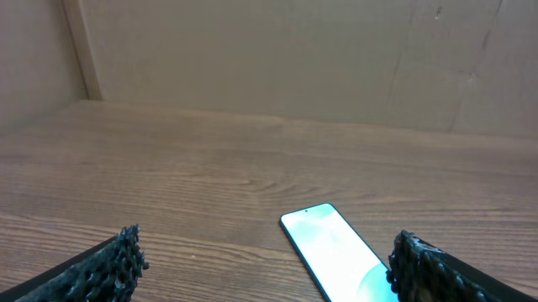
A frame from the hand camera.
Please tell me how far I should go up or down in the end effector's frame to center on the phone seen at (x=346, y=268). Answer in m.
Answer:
0.156 metres down
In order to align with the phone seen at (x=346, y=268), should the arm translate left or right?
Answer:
right
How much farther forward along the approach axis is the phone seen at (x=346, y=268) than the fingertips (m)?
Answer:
about 0.126 metres
